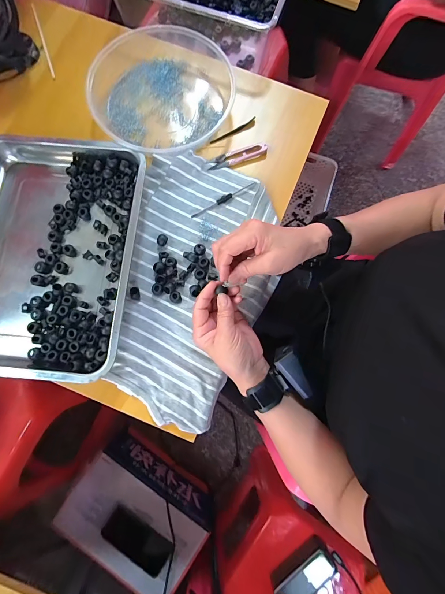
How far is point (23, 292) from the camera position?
414mm

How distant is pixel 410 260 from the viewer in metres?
0.29

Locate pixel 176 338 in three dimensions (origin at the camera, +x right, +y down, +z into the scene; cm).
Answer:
(-6.7, 6.1, 41.3)

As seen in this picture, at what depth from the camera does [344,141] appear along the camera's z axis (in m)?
1.08

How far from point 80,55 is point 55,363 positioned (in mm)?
580

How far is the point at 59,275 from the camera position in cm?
42.0

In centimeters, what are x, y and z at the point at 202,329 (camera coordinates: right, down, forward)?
(-2.7, 4.3, 37.7)

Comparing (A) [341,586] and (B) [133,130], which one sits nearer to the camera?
(B) [133,130]

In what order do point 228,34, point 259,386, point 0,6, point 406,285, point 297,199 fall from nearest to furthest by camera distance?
point 406,285, point 259,386, point 0,6, point 228,34, point 297,199

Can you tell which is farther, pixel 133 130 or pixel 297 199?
pixel 297 199

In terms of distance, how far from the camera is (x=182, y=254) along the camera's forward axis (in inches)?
17.02

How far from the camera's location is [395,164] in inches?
41.45

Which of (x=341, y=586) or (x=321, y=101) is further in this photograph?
(x=341, y=586)

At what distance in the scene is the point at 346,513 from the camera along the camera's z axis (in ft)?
1.09

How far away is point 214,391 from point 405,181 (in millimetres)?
1099

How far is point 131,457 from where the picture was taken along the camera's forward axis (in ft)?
2.48

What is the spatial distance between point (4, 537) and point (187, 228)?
0.90 meters

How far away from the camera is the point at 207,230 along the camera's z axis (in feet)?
1.45

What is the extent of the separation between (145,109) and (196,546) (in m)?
0.89

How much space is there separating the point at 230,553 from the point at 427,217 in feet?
2.81

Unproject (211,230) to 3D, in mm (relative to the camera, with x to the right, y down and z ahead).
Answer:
(-17, -104, 441)

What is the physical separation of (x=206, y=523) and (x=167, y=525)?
0.09 meters

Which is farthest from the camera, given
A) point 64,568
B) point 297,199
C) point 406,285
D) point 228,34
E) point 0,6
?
point 297,199
